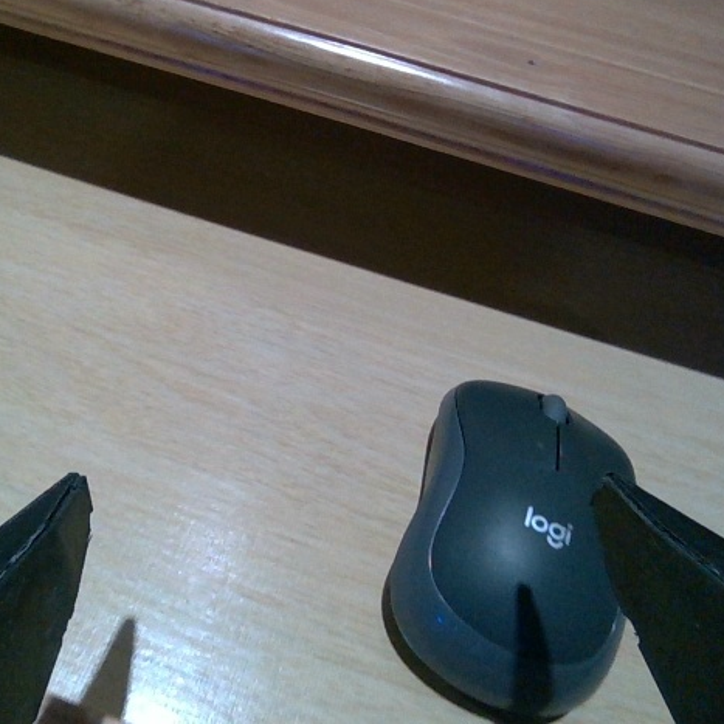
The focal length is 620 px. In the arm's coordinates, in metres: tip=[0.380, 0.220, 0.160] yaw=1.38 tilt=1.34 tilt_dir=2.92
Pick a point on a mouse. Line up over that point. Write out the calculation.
Mouse: pixel (517, 546)
Spot straight below the gripper: (277, 667)
Offset right in the picture ≈ 0.052 m
Offset up in the picture ≈ 0.017 m
Picture right, in the arm's axes = (cos(yaw), sin(yaw)) = (cos(1.38), sin(1.38)) = (0.190, 0.982)
Picture up, in the arm's axes = (-sin(yaw), cos(yaw)) = (-0.982, 0.190)
Move = offset right × picture right + offset up × picture up = 0.052 × (0.190, 0.982) + 0.017 × (-0.982, 0.190) = (-0.007, 0.054) m
Goal = tip + move = (0.380, 0.220) + (-0.007, 0.054) = (0.373, 0.274) m
Distance to move = √((-0.007)² + 0.054²) = 0.054 m
Already lined up (within 0.02 m)? 0.054 ≥ 0.02, so no
